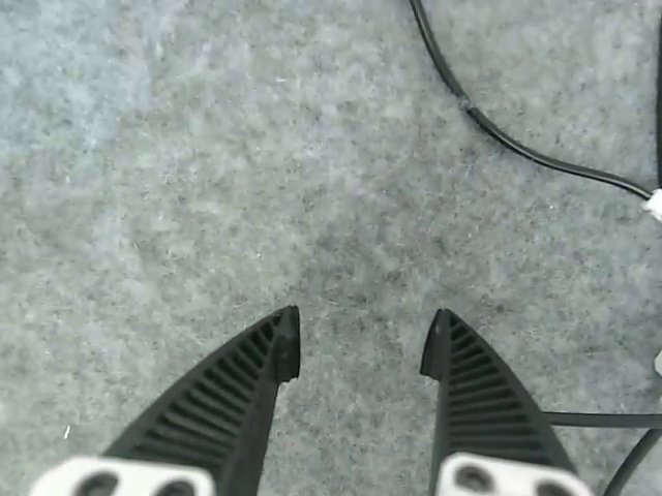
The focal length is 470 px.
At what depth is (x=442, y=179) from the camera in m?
0.160

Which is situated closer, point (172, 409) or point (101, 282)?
point (172, 409)

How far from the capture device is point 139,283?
15.4cm

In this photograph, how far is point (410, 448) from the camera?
15.2 cm

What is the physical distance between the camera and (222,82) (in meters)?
0.161

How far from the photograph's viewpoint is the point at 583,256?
0.523 feet

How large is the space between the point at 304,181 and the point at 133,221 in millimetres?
58

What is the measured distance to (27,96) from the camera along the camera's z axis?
0.524 ft

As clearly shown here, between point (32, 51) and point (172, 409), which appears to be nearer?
point (172, 409)

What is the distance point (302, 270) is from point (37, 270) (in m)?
0.087

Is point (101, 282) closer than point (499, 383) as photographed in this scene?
No

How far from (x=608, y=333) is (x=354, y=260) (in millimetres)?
88

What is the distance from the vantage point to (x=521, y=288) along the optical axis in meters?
0.158

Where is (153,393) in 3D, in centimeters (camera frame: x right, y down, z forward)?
(-5.5, 4.8, 15.1)

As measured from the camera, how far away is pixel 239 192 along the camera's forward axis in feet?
0.518

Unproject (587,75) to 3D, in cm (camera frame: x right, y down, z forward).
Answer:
(9.1, -5.9, 16.5)

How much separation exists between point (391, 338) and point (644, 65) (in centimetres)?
13.2
